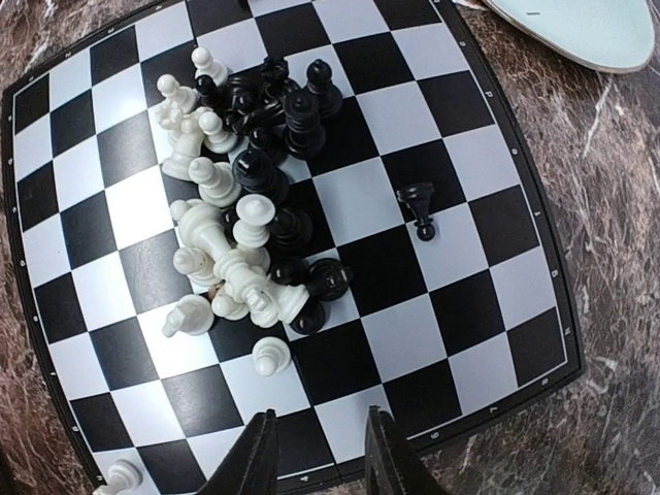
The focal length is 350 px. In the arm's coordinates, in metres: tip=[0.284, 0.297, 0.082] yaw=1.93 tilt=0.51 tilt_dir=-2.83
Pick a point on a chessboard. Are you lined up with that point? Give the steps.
Chessboard: at (452, 332)
Going straight down, the gripper lands at: (318, 377)
Error right in the picture ≈ 0.059 m
Error up in the picture ≈ 0.018 m
Picture right, in the arm's axes = (cos(yaw), sin(yaw)) = (cos(1.93), sin(1.93)) = (-0.352, 0.936)
Picture up, in the arm's axes = (-sin(yaw), cos(yaw)) = (-0.936, -0.352)
Move = error right * picture right + error up * picture up = 0.059 * (-0.352, 0.936) + 0.018 * (-0.936, -0.352) = (-0.038, 0.049) m
Target = tip + move = (0.284, 0.297) + (-0.038, 0.049) = (0.246, 0.346) m
Length of the move = sqrt((-0.038)^2 + 0.049^2) = 0.062 m
Lined up (within 0.02 m)? 0.062 >= 0.02, so no
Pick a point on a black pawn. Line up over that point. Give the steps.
Black pawn: at (416, 195)
Going straight down, the gripper lands at: (318, 377)
Error right in the picture ≈ 0.038 m
Error up in the picture ≈ 0.075 m
Picture right, in the arm's axes = (cos(yaw), sin(yaw)) = (cos(1.93), sin(1.93)) = (-0.352, 0.936)
Picture up, in the arm's axes = (-sin(yaw), cos(yaw)) = (-0.936, -0.352)
Move = error right * picture right + error up * picture up = 0.038 * (-0.352, 0.936) + 0.075 * (-0.936, -0.352) = (-0.084, 0.009) m
Target = tip + move = (0.284, 0.297) + (-0.084, 0.009) = (0.200, 0.306) m
Length of the move = sqrt((-0.084)^2 + 0.009^2) = 0.084 m
Already lined up (within 0.02 m)? 0.084 >= 0.02, so no
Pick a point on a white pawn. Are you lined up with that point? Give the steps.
White pawn: at (221, 141)
Going straight down, the gripper lands at: (318, 377)
Error right in the picture ≈ -0.041 m
Error up in the picture ≈ 0.101 m
Picture right, in the arm's axes = (cos(yaw), sin(yaw)) = (cos(1.93), sin(1.93)) = (-0.352, 0.936)
Picture up, in the arm's axes = (-sin(yaw), cos(yaw)) = (-0.936, -0.352)
Move = error right * picture right + error up * picture up = -0.041 * (-0.352, 0.936) + 0.101 * (-0.936, -0.352) = (-0.080, -0.074) m
Target = tip + move = (0.284, 0.297) + (-0.080, -0.074) = (0.204, 0.223) m
Length of the move = sqrt((-0.080)^2 + (-0.074)^2) = 0.109 m
Lined up (within 0.02 m)? 0.109 >= 0.02, so no
